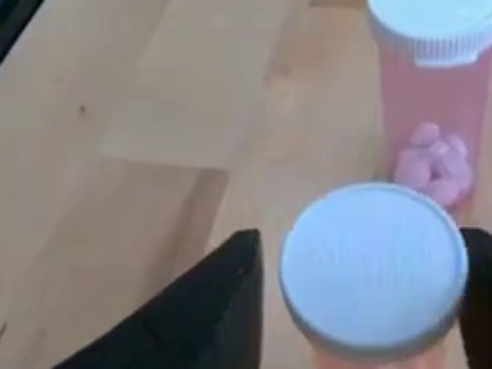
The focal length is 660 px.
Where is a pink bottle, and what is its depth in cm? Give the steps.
Position in the image: (371, 256)
Edges: (283, 295), (447, 330)
Span in pixels = √((447 - 283)² + (330 - 295)²) = 168 px
True span ≈ 2.3 cm
Distance = focal length × true span / span in pixels = 660 × 2.3 / 168 = 9.0 cm
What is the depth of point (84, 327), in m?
0.16
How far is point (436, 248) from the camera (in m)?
0.09
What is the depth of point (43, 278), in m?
0.17
